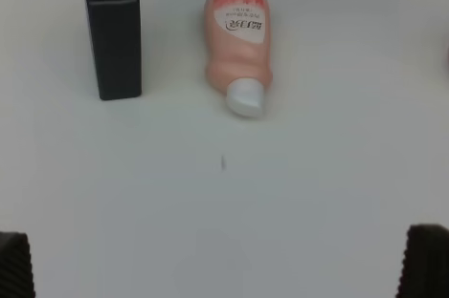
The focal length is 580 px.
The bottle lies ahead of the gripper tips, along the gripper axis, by 26.7 cm.
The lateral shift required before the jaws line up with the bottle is 5.7 cm left.
